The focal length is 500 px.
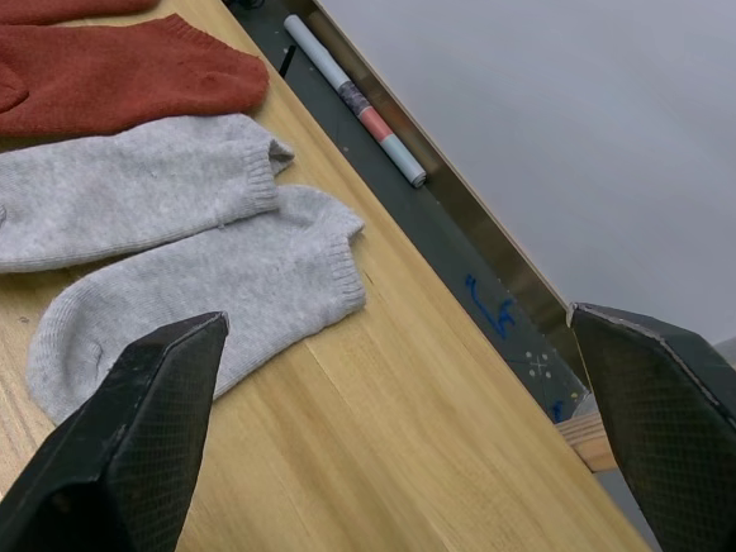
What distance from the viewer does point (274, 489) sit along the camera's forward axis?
0.222 meters

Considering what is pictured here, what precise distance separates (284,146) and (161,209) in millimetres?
85

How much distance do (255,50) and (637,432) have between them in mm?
351

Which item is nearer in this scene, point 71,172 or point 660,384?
point 660,384

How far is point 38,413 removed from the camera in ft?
0.644

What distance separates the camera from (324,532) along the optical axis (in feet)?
0.722

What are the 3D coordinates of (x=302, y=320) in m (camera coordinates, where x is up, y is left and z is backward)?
(-0.023, 0.034, -0.255)

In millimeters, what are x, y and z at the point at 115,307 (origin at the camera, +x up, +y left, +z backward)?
(-14, 112, -217)

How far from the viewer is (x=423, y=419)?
261 millimetres

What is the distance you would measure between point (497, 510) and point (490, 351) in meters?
0.088

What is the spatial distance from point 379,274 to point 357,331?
0.133 feet

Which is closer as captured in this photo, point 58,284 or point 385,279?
point 58,284

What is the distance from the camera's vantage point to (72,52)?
28.7cm

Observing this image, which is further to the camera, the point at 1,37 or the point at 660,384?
the point at 1,37

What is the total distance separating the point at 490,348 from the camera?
299 millimetres

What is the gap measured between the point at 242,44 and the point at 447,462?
0.310 metres

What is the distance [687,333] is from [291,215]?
23.3 centimetres

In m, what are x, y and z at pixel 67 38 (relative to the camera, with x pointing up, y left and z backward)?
(0.142, 0.180, -0.288)

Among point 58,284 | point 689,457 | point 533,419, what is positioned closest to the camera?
point 689,457

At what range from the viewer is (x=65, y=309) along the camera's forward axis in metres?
0.198

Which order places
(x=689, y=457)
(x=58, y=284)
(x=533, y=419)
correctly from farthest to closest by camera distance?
1. (x=533, y=419)
2. (x=58, y=284)
3. (x=689, y=457)

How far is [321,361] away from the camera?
0.842ft

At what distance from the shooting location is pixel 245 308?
245 mm
